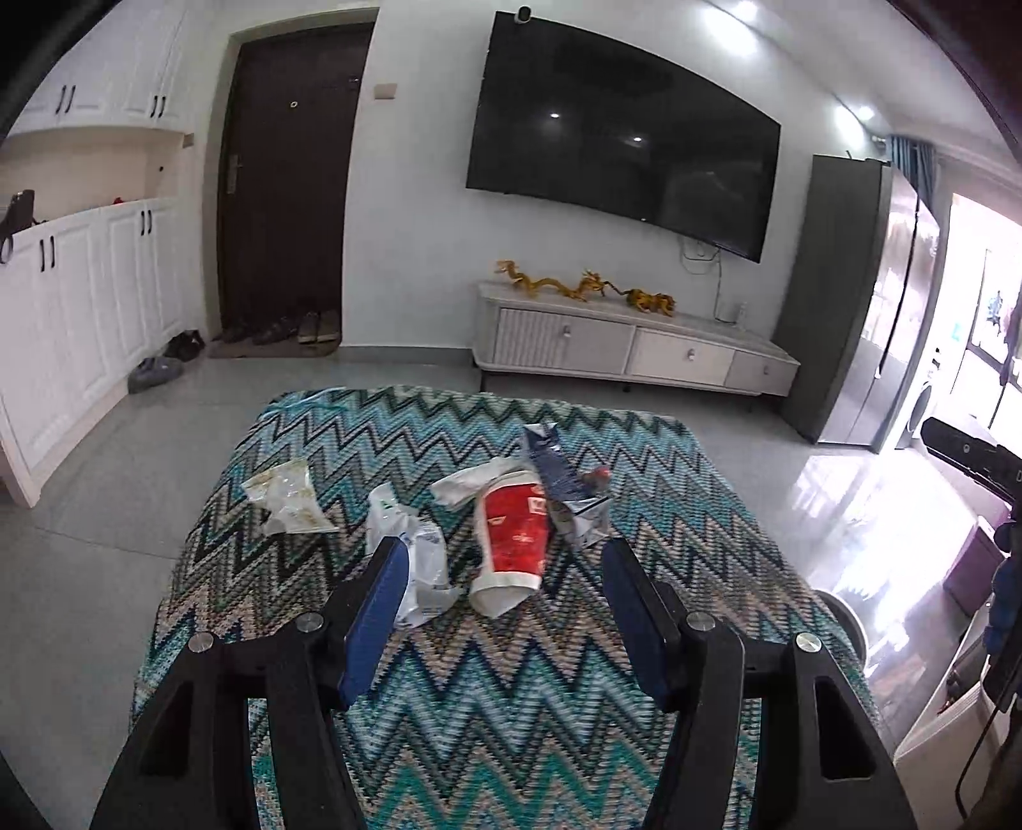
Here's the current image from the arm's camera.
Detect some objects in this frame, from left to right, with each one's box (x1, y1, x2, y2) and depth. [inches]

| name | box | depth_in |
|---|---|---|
| white plastic bag | [241, 458, 339, 536] | 11.7 |
| white plastic bag | [366, 483, 462, 628] | 9.9 |
| gray TV cabinet | [473, 282, 799, 396] | 57.6 |
| white cabinet | [494, 308, 634, 375] | 57.7 |
| golden dragon figurine | [495, 260, 675, 317] | 62.3 |
| white cabinet | [628, 329, 735, 386] | 63.2 |
| white cabinet | [725, 351, 798, 396] | 69.2 |

